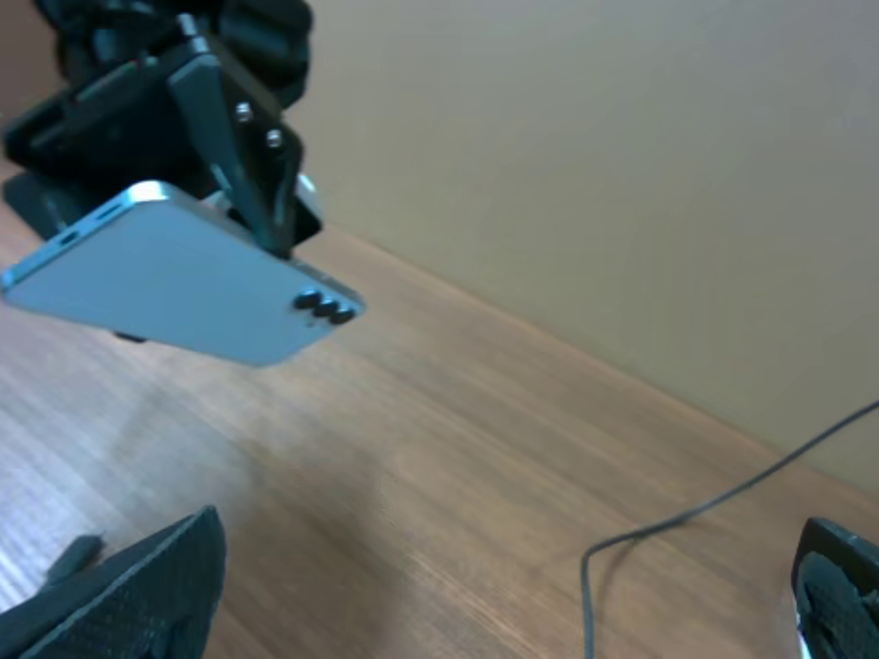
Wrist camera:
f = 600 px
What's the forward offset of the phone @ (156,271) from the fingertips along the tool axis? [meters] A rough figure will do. 0.13 m.
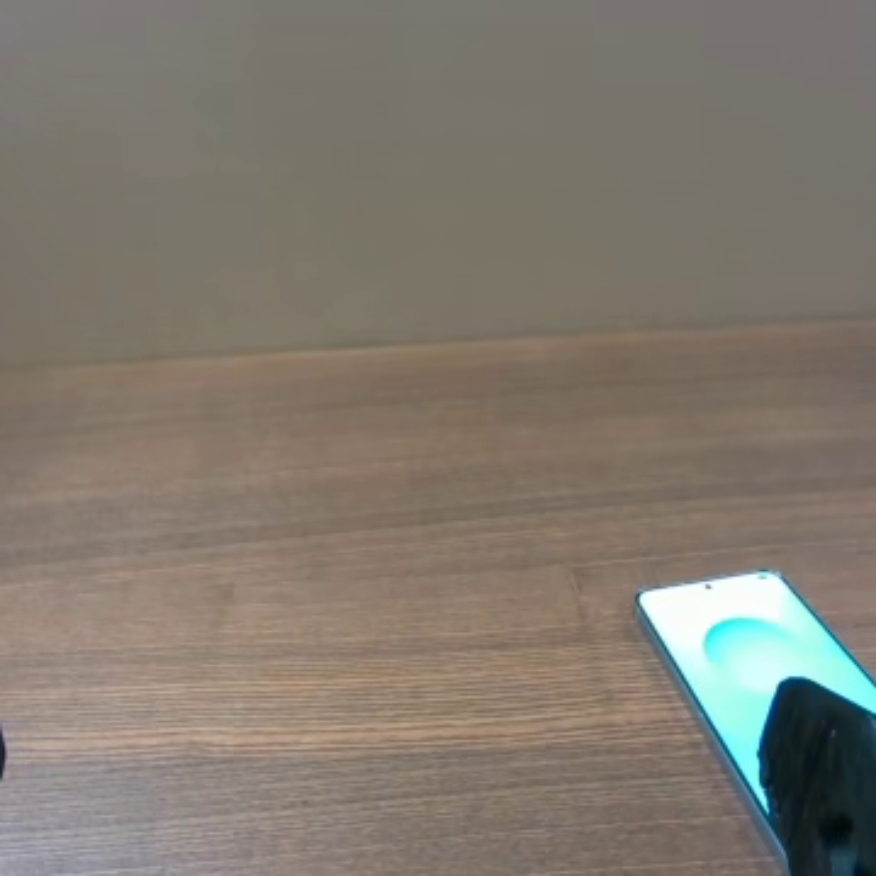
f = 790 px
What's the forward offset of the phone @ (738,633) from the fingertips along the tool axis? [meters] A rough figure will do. 0.19 m.
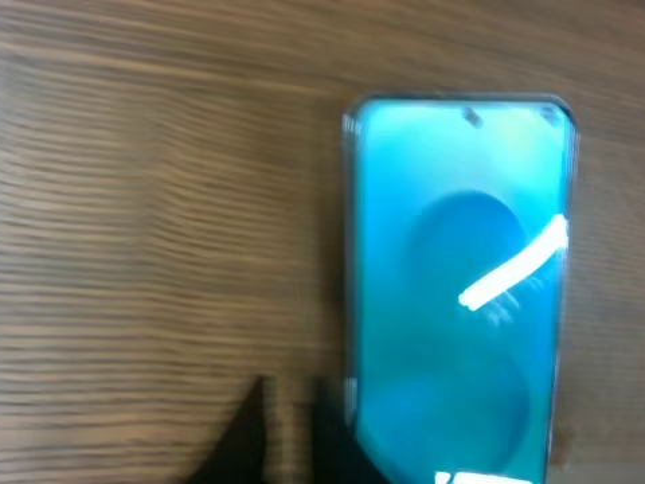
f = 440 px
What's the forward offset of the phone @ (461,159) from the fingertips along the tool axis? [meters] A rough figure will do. 0.05 m.
